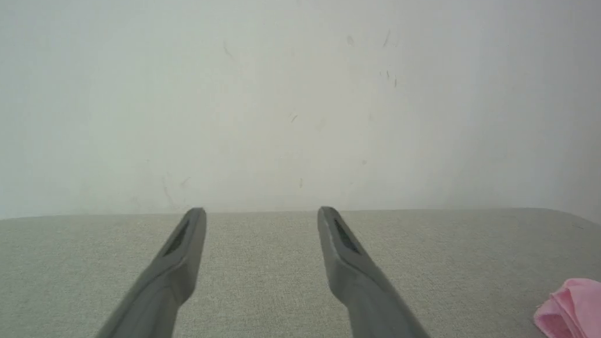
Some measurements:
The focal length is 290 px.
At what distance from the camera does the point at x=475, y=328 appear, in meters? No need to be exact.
About 0.26 meters
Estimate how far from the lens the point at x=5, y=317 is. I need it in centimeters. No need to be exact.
About 21 centimeters
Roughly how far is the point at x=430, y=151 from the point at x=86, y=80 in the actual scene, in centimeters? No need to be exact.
About 65 centimeters
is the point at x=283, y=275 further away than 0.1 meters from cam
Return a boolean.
True
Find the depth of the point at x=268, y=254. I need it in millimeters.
About 331 millimeters
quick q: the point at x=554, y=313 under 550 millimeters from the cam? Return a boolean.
True
